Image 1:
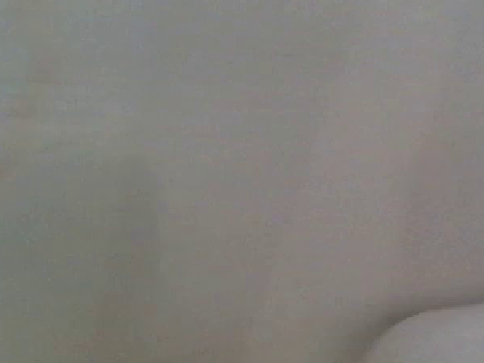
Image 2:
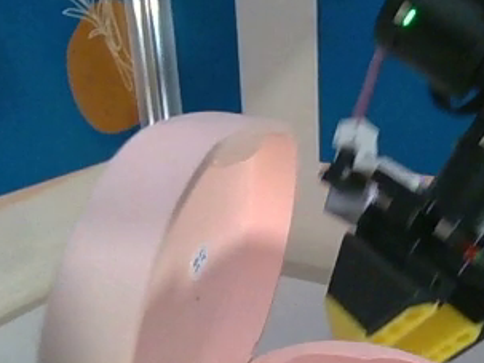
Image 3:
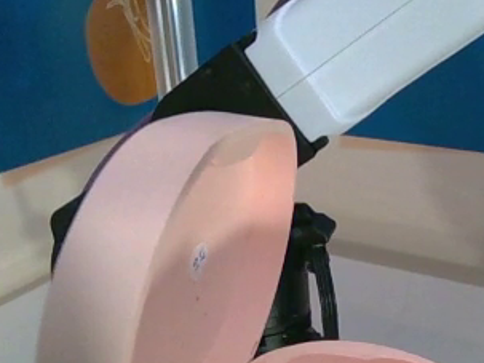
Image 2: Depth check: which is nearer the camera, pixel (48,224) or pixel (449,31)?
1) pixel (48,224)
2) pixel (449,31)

2)

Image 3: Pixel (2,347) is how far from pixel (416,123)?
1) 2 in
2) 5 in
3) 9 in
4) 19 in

4)

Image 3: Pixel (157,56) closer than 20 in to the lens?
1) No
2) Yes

1)

